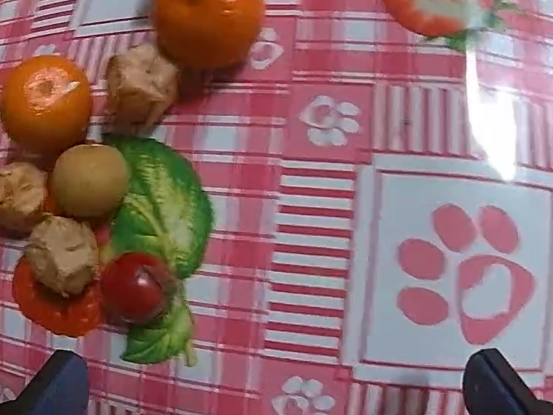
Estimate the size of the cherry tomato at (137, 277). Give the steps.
Physical size ≈ 2.3 cm
Edge pixels: (137, 251), (137, 323)
Apparent size = 323 - 251 = 72 px
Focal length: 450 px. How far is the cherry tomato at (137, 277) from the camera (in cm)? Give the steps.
Distance from the camera = focal length · physical size / apparent size = 450 · 2.3 / 72 = 14.4 cm
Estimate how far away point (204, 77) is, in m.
0.159
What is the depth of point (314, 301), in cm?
14.4
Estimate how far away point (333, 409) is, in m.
0.139
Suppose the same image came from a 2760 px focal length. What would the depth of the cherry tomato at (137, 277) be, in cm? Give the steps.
Distance from the camera = focal length · physical size / apparent size = 2760 · 2.3 / 72 = 88.2 cm
